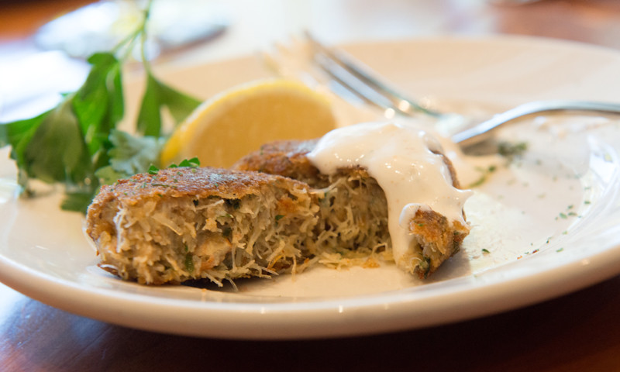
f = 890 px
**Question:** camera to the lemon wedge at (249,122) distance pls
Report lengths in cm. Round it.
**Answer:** 29 centimeters

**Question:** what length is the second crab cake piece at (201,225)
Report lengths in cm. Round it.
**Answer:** 6 centimeters

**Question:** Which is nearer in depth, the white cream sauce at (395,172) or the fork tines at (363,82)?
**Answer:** the white cream sauce

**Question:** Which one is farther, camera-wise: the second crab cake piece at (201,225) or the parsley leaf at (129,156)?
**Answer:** the parsley leaf

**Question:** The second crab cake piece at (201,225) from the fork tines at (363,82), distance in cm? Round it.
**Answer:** 15 centimeters

